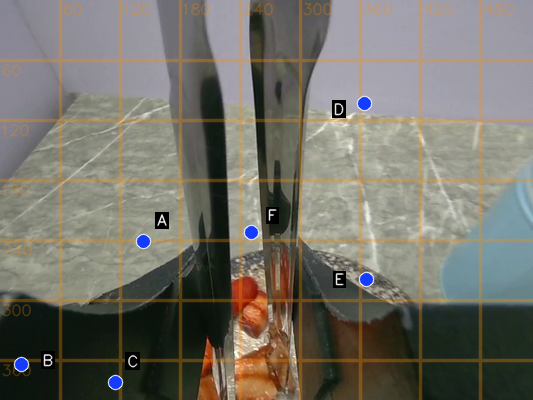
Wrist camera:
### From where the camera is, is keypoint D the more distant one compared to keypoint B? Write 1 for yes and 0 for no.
1

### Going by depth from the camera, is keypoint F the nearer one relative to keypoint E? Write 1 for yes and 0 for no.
0

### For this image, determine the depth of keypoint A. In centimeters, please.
around 36.3 cm

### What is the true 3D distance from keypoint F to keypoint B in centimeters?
around 33.0 cm

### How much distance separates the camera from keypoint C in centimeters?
around 5.7 cm

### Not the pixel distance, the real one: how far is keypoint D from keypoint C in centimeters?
around 48.5 cm

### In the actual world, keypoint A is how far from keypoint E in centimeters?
around 24.1 cm

